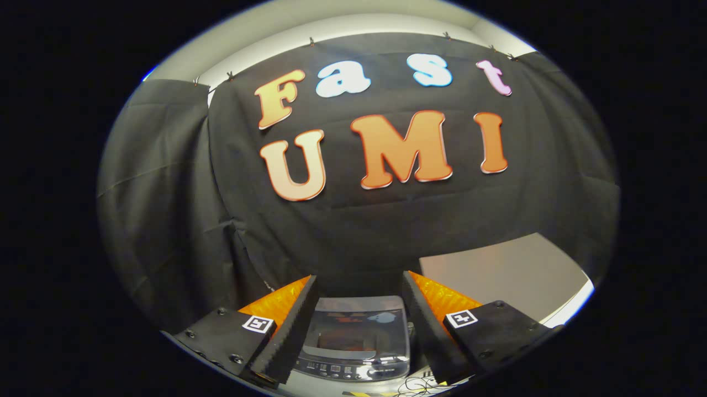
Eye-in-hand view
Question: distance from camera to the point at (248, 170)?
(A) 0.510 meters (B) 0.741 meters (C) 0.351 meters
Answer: (B)

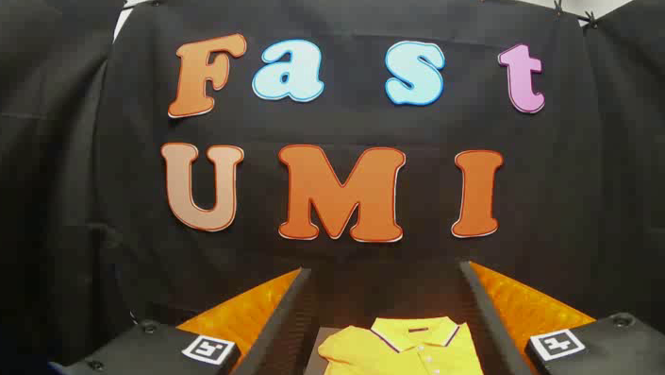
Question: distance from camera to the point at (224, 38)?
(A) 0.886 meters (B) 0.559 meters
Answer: (A)

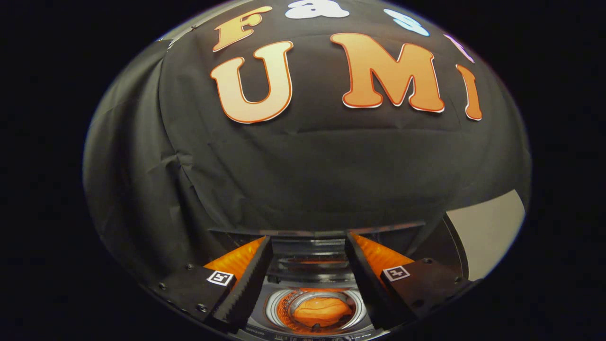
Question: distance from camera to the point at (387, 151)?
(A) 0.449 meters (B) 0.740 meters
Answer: (A)

